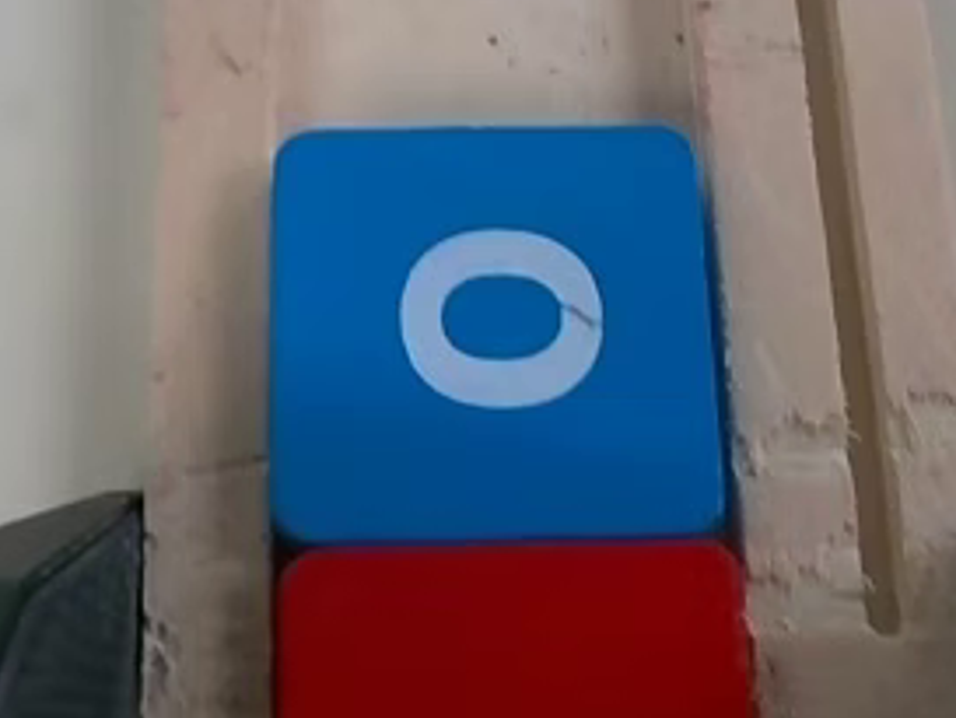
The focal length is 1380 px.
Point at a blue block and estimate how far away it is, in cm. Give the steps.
Pixel: (492, 292)
Edge pixels: (271, 339), (712, 330)
Size in the image = sqrt((712 - 271)^2 + (339 - 330)^2) = 441 px
True size ≈ 3.1 cm
Depth = focal length * true size / size in the image = 1380 * 3.1 / 441 = 9.7 cm
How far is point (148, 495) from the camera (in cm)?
9.9
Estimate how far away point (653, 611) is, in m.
0.09
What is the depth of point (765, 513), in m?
0.10
